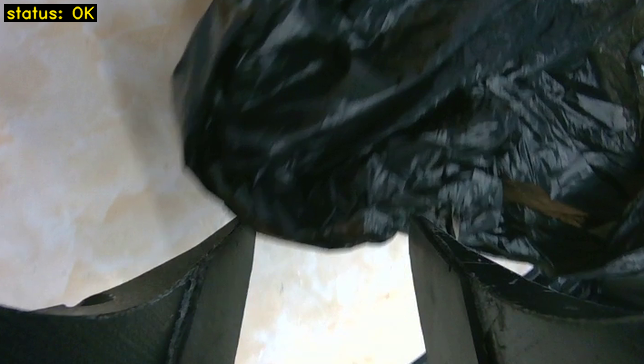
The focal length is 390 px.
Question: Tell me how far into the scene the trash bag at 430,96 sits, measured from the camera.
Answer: about 5.6 in

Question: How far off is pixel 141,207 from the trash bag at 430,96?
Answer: about 5.0 in

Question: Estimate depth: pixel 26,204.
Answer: about 5.7 in

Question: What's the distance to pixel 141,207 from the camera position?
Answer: about 6.6 in

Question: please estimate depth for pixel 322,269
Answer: about 8.9 in

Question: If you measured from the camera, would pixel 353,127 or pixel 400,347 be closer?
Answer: pixel 353,127

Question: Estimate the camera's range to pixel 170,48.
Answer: about 6.4 in

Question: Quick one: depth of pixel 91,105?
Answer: about 5.9 in

